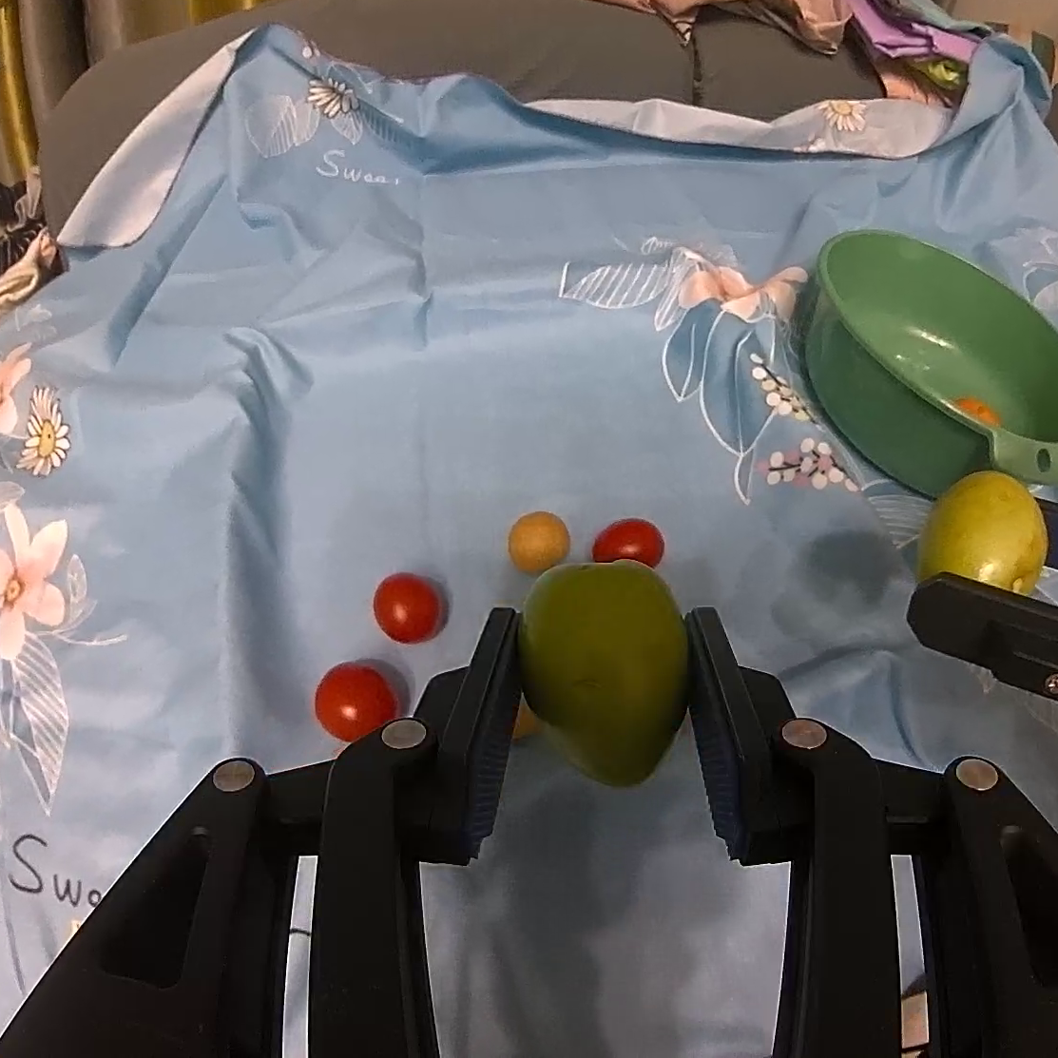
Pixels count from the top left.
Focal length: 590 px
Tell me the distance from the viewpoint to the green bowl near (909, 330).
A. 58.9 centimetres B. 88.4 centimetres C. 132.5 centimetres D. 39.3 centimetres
D
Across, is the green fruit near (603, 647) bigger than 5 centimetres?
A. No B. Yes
A
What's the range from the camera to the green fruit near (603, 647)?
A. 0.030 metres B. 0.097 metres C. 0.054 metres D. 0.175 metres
B
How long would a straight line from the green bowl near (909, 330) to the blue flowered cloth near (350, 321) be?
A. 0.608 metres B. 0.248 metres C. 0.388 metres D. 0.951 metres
C
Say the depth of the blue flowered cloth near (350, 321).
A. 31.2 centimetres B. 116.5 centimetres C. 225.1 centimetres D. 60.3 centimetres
A
